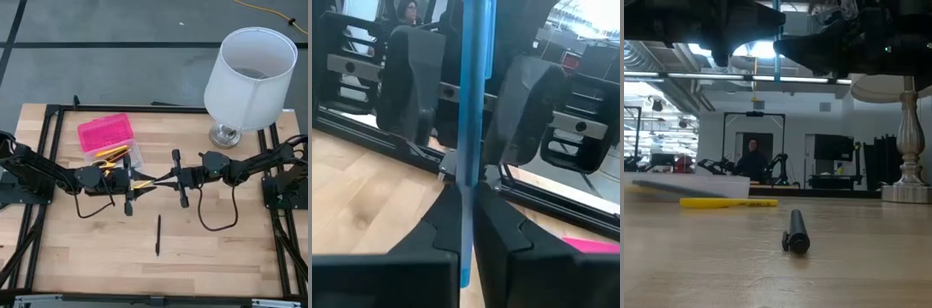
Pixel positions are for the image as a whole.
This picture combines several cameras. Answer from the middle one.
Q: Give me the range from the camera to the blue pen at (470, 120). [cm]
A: Estimated at 8.8 centimetres.
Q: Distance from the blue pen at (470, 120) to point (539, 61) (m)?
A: roughly 0.082 metres
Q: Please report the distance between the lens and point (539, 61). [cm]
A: 15.0 centimetres.
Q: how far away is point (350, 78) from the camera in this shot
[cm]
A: Roughly 17.5 centimetres.
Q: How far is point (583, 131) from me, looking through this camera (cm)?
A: It's about 17.5 centimetres away.
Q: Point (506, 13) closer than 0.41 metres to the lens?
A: yes
